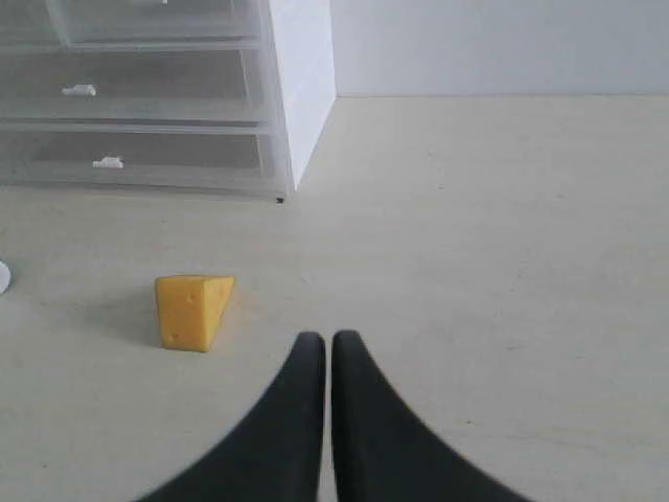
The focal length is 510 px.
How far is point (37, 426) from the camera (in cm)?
30.7
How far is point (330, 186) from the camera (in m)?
0.491
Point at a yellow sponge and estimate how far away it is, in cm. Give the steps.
Location: (193, 307)
Opposite edges: (194, 275), (194, 350)
Span in pixels = 350 - 275 = 75 px
Real span ≈ 5.0 cm
Depth = focal length · real span / span in pixels = 510 · 5.0 / 75 = 34.0 cm
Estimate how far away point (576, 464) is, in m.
0.263
